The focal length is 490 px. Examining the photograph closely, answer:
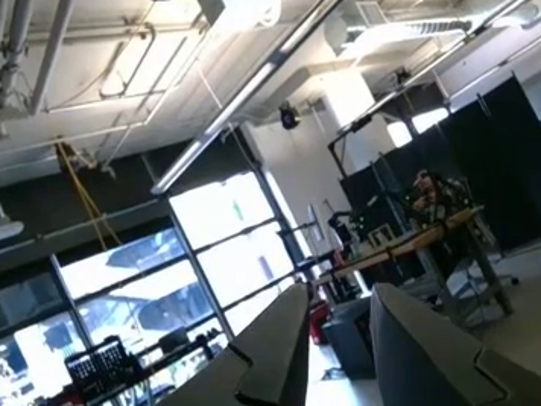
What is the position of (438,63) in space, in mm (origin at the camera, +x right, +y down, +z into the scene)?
(1892, -1569, 5534)

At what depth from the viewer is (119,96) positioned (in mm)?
4303

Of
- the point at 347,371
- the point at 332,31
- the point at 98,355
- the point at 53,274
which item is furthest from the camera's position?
the point at 53,274

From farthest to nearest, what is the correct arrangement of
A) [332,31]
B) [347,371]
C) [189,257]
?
[189,257]
[332,31]
[347,371]

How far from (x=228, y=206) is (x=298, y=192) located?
81.0 centimetres

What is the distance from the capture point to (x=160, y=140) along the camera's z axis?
5.353 metres

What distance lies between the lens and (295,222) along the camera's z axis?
5600 millimetres

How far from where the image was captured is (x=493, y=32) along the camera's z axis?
5.179m

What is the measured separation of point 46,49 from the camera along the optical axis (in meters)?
3.331

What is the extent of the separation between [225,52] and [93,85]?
1.109 meters

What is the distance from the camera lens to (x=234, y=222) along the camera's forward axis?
5.669 m

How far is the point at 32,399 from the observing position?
4639mm

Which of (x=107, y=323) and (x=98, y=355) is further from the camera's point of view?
(x=107, y=323)

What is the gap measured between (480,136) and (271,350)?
595.6cm

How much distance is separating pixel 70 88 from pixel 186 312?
2.530 m

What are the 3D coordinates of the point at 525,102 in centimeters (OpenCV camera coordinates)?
(273.5, -107.7, 519.3)

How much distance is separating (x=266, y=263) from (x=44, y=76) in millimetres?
3031

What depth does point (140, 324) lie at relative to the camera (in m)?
5.153

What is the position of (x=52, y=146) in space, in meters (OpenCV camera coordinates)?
(-1.982, -0.507, 4.680)

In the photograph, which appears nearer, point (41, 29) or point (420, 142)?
point (41, 29)

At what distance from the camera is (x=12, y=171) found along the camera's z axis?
189.68 inches

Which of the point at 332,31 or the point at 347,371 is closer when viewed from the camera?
the point at 347,371

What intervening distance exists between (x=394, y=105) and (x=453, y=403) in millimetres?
5863
